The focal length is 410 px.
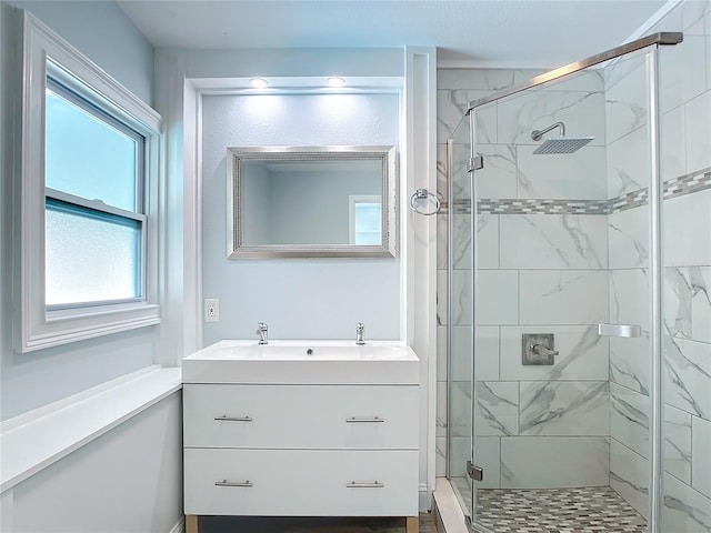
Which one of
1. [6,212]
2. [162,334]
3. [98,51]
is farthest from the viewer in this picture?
[162,334]

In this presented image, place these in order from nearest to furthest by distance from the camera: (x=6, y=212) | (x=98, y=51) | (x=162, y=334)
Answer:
(x=6, y=212)
(x=98, y=51)
(x=162, y=334)

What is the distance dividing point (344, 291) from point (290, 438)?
2.55 feet

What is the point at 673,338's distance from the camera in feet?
4.52

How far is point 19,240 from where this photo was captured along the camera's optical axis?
124 centimetres

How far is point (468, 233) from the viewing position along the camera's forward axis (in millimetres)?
1979

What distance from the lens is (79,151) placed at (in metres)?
1.58

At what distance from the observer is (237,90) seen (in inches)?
86.4

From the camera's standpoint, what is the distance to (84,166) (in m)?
1.62

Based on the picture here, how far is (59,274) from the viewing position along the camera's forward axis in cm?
148

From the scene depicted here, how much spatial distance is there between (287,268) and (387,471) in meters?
1.09

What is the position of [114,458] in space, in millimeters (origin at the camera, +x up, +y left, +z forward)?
(-625, 784, 1350)

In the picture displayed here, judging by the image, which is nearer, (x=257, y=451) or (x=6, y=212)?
(x=6, y=212)

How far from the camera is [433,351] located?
2076mm

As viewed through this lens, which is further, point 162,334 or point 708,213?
point 162,334

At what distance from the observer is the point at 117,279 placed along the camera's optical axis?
183 centimetres

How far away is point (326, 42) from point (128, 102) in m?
0.95

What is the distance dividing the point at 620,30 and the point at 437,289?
149 centimetres

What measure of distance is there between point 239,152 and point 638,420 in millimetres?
2102

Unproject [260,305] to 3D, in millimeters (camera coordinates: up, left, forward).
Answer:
(-209, 504, 2195)

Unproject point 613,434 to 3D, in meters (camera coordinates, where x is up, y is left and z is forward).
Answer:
(-0.63, -0.96, 1.54)

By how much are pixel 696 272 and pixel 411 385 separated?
3.55ft

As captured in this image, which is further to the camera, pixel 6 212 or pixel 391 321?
pixel 391 321
